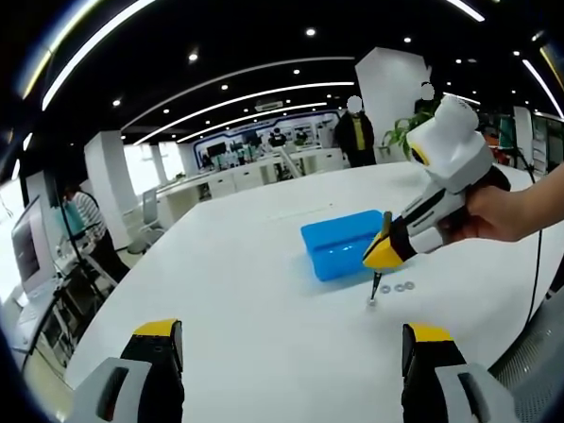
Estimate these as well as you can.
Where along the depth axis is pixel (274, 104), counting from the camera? Estimated at 190.9 inches.
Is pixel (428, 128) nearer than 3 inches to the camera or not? no
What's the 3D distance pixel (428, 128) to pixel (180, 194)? approx 142.2 inches
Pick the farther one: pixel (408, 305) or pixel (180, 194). Pixel (180, 194) is more distant.
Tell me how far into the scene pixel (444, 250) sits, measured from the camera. 10.9 inches from the camera.
